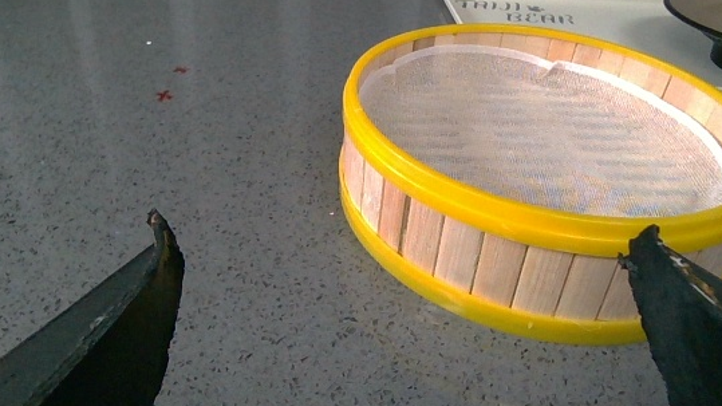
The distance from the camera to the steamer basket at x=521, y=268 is 8.5 inches.
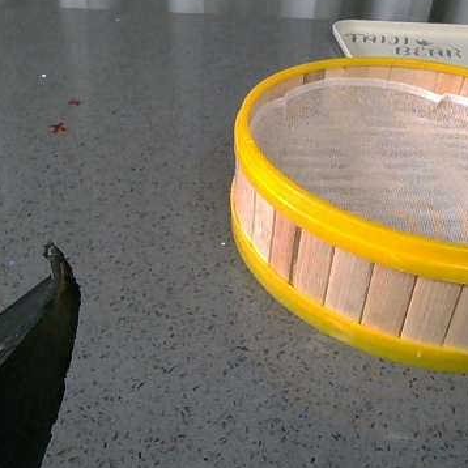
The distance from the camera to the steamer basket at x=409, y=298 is 8.4 inches.
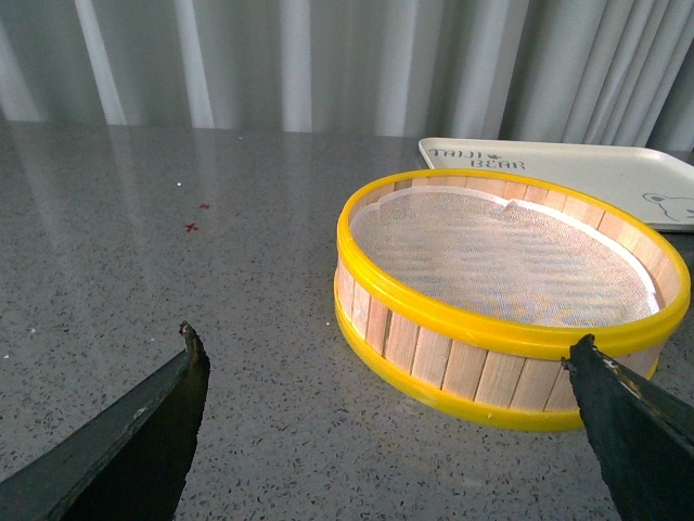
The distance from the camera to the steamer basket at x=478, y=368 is 8.5 inches.
